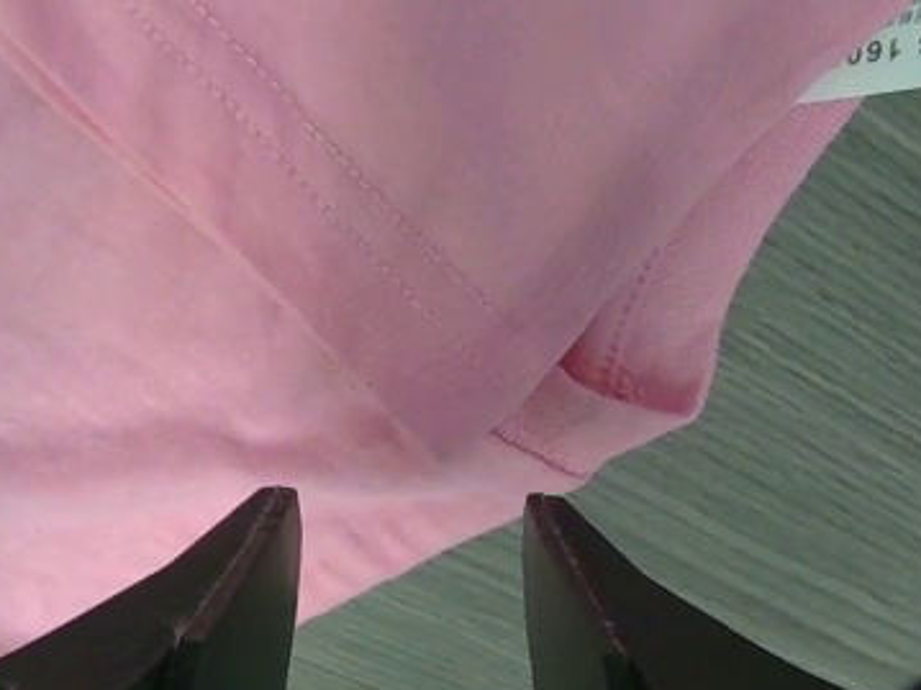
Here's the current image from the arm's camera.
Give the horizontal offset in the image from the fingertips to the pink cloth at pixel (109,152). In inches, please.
1.7 in left.

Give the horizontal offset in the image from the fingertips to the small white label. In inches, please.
2.7 in right.

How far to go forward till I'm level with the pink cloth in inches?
1.5 in.

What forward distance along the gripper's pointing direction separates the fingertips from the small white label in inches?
1.6 in.

